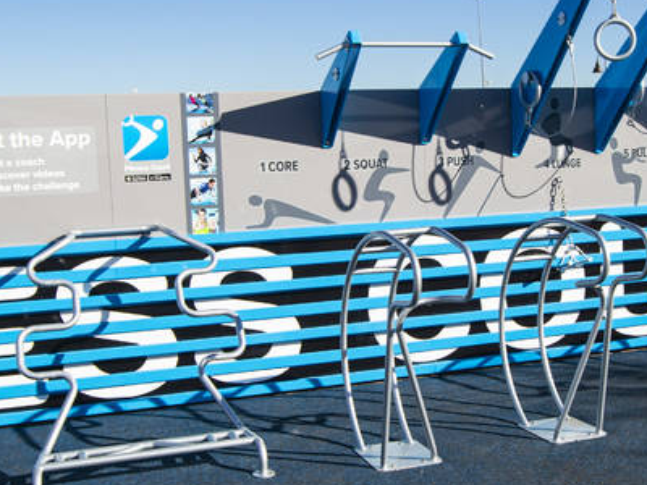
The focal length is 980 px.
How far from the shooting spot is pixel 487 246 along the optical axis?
705 centimetres

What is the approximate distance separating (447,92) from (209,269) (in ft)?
7.18

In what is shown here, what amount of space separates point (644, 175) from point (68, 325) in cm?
475

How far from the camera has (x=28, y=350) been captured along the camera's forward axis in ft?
20.7

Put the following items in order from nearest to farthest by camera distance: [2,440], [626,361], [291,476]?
[291,476]
[2,440]
[626,361]

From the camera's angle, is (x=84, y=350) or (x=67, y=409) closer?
(x=67, y=409)

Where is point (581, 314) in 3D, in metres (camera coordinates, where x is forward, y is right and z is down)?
(7.31, 1.99, 0.55)

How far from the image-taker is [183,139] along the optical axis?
676cm

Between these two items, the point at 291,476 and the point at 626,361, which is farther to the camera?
the point at 626,361

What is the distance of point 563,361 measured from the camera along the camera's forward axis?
721 centimetres

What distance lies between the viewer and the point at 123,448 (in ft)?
16.3

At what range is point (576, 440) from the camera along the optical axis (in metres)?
5.30

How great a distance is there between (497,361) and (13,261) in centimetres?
340

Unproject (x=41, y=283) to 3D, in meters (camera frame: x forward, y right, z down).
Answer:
(5.28, -1.44, 0.22)

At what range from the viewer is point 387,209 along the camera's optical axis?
23.5 ft

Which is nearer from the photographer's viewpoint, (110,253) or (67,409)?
(67,409)

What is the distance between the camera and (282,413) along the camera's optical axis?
6233mm

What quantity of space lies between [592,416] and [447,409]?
3.01 feet

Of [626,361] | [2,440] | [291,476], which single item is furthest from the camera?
[626,361]

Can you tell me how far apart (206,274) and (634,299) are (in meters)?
3.36

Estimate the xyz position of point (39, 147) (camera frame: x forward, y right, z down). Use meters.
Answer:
(6.60, -1.80, -0.60)

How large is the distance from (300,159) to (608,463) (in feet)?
10.4

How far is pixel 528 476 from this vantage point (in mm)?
4792
